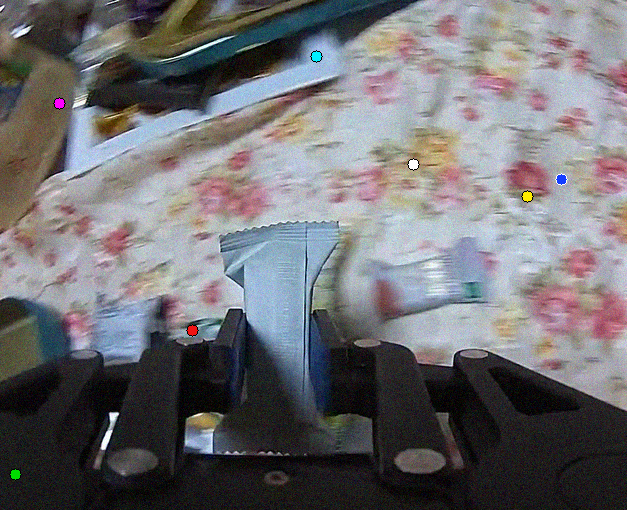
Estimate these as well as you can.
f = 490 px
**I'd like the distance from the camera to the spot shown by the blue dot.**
roughly 24.1 cm

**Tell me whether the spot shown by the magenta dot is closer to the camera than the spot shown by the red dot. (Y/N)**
N

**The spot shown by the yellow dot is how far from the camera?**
roughly 24.2 cm

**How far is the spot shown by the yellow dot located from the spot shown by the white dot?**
roughly 6.9 cm

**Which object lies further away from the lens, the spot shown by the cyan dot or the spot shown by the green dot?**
the spot shown by the cyan dot

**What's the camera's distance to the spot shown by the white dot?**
roughly 27.2 cm

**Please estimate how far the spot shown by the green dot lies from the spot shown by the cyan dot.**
roughly 30.0 cm

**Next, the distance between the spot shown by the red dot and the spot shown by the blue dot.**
roughly 21.8 cm

